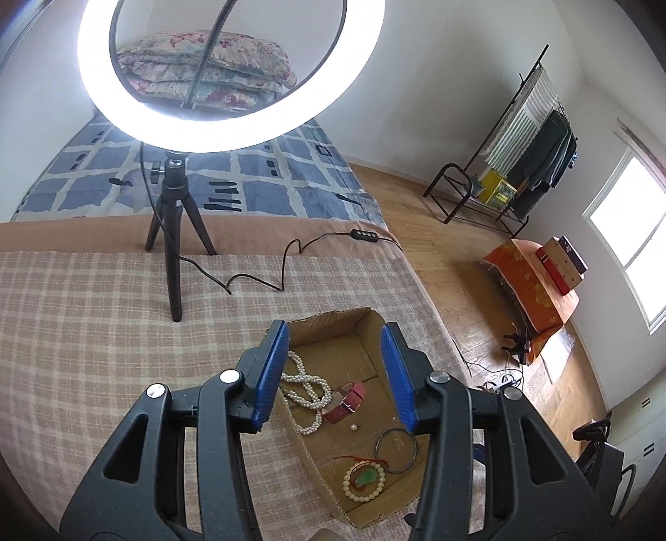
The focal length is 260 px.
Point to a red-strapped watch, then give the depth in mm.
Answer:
[347, 397], 259 mm

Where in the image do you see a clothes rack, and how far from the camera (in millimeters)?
[516, 145], 1479 millimeters

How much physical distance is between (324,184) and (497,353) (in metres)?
1.134

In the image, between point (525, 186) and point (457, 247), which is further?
point (525, 186)

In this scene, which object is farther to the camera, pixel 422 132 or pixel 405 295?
pixel 422 132

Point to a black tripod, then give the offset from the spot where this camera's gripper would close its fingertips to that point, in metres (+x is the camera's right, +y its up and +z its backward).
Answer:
(172,232), offset (-0.183, 0.069, -0.119)

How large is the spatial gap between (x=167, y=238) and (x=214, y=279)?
115 millimetres

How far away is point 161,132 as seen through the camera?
167 millimetres

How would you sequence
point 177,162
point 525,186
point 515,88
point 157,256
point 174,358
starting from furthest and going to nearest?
point 525,186, point 515,88, point 157,256, point 174,358, point 177,162

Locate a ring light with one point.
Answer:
[233,83]

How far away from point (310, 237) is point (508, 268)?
4.804 feet

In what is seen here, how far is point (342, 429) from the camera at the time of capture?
0.919ft

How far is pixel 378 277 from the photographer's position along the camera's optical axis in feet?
1.674

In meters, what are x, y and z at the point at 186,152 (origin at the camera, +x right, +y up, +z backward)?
(-0.140, 0.105, -0.198)

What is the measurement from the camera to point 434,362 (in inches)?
16.27

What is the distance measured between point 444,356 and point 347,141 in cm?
153.7

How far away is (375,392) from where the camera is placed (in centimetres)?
33.5

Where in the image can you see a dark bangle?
[396,445]

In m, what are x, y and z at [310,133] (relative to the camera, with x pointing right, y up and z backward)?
(-0.101, 0.547, -0.988)

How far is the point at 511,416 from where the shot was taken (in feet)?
0.170

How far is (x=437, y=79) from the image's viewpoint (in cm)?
132.2

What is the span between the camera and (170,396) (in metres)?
0.065

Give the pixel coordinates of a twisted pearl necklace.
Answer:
(306, 387)
